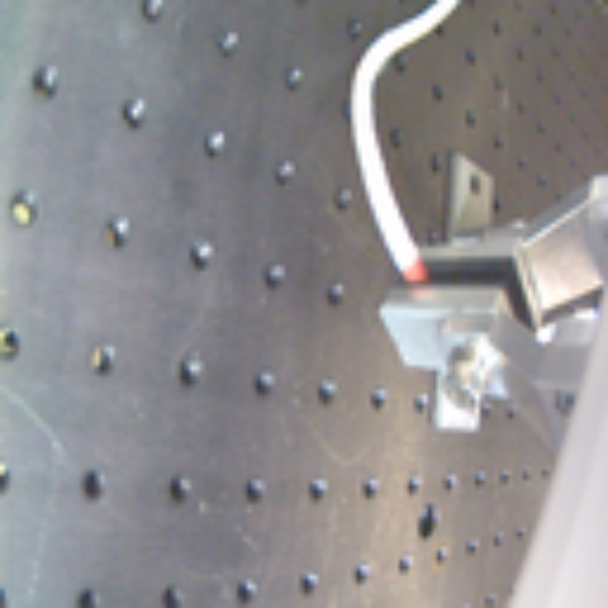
> Find the distance between the point at 182,567 and the camera.
A) 9.5 cm B) 13.4 cm
B
> How far is the point at 78,268 from where the picture was taken?
A) 11.8 cm B) 23.8 cm C) 5.8 cm
A
> Could you work out the distance between the point at 254,173 and the point at 182,567?
A) 8.9 cm B) 40.7 cm C) 19.1 cm
A
> Estimate, in the real 3D scene, the distance from the point at 21,524 to the point at 135,102.
A) 8.7 cm B) 4.5 cm
A
